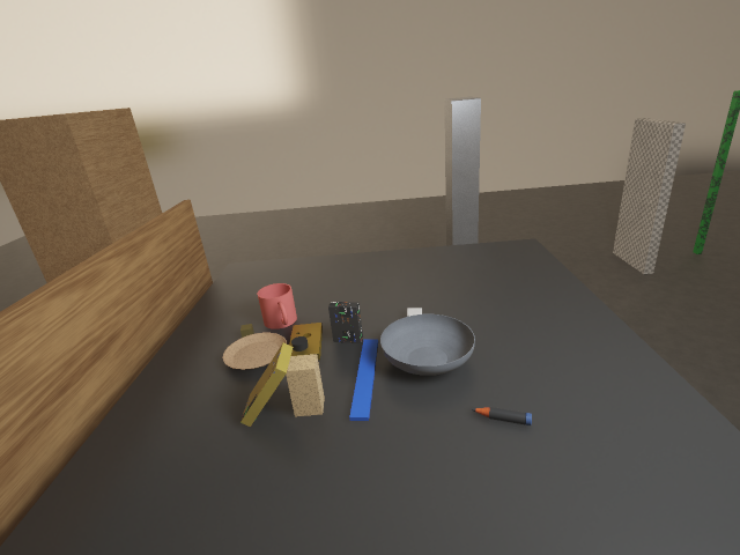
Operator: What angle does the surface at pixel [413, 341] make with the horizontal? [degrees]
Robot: 24
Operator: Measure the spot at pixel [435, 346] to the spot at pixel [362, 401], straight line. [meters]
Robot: 0.213
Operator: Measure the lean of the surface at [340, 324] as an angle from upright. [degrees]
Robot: 0
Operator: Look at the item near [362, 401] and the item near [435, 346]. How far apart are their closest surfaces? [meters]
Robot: 0.028
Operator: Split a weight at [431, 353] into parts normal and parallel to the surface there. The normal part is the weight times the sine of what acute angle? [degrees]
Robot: 89
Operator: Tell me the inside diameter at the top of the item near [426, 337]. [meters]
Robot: 0.177
